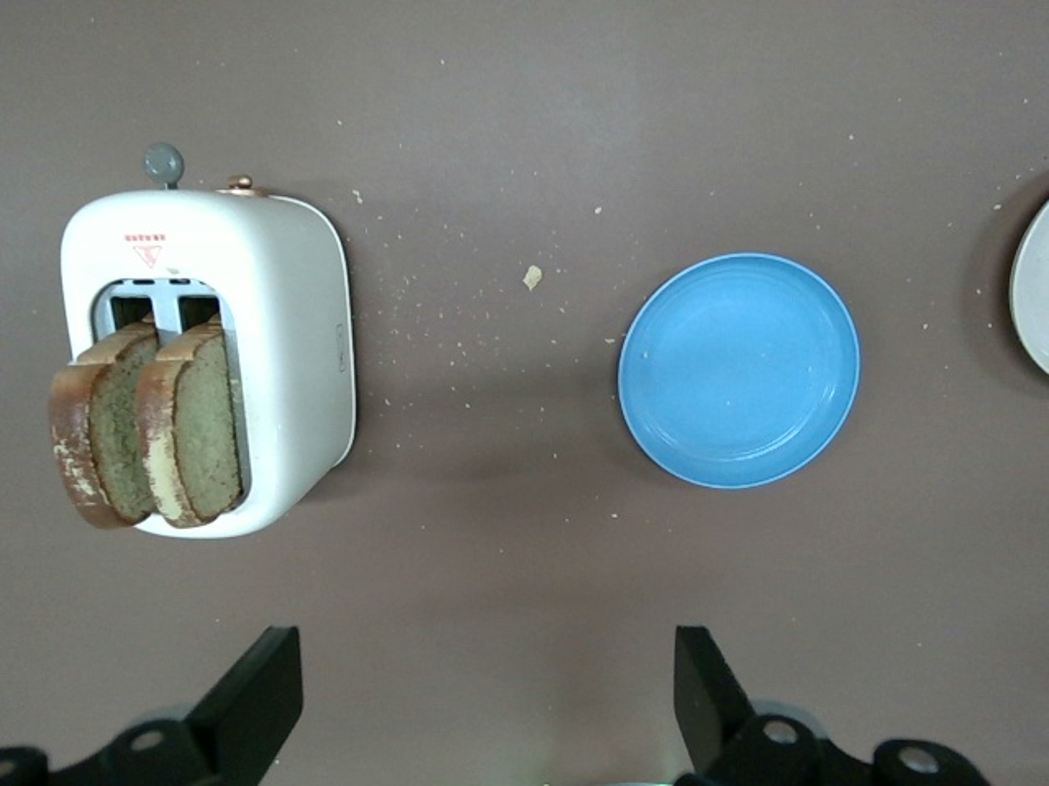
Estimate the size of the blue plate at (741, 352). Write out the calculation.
Actual size ≈ 19.6 cm
Edge pixels: (620, 370), (858, 370)
Apparent size = 858 - 620 = 238 px
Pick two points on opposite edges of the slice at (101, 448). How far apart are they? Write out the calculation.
Actual size ≈ 10.4 cm
Edge pixels: (100, 526), (103, 339)
Apparent size = sqrt((103 - 100)^2 + (526 - 339)^2) = 187 px
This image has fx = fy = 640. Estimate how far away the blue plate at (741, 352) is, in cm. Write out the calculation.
Depth = focal length * actual size / apparent size = 640 * 19.6 / 238 = 52.7 cm
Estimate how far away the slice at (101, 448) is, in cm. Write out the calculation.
Depth = focal length * actual size / apparent size = 640 * 10.4 / 187 = 35.6 cm
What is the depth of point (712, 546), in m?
0.59
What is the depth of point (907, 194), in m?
0.51
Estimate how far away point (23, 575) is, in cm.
60.6
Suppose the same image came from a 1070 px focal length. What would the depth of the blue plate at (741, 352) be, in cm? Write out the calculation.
Depth = focal length * actual size / apparent size = 1070 * 19.6 / 238 = 88.1 cm
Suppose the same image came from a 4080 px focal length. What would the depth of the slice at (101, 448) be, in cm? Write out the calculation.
Depth = focal length * actual size / apparent size = 4080 * 10.4 / 187 = 226.9 cm
